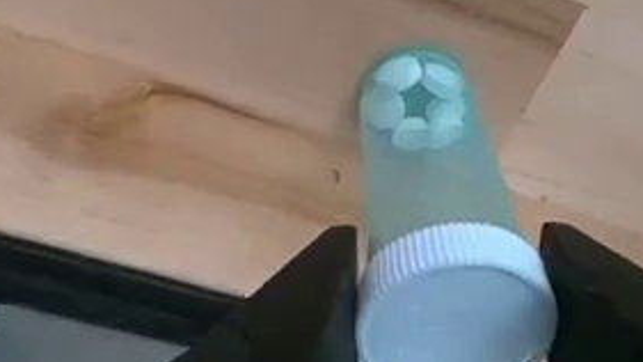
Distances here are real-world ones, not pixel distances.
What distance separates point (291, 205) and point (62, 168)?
1.91 inches

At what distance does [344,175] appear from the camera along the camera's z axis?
0.16 metres

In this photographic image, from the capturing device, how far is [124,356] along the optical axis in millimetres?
192

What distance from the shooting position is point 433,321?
0.300 feet

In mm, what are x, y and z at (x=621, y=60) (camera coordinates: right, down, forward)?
(60, -24, 143)

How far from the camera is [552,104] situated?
149 mm

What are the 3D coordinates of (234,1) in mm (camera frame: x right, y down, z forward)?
(-16, -33, 138)

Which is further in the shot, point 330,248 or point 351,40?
point 351,40

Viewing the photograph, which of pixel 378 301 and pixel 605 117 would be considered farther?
pixel 605 117

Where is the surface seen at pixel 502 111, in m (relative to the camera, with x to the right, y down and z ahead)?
(0.038, -0.014, 0.150)

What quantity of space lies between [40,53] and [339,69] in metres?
0.06

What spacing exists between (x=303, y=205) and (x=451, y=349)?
0.08 m

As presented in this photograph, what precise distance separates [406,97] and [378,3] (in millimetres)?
19

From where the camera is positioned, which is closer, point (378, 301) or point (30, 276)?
point (378, 301)

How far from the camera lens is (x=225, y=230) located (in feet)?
0.56

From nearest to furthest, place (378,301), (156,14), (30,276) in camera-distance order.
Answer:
(378,301), (156,14), (30,276)

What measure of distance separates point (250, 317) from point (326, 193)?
0.09 m

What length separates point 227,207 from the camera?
0.17m

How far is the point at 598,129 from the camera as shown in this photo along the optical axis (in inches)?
6.01

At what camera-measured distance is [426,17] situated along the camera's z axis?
0.14 meters

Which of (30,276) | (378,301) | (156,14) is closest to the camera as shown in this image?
(378,301)

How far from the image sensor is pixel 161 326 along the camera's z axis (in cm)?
18.5
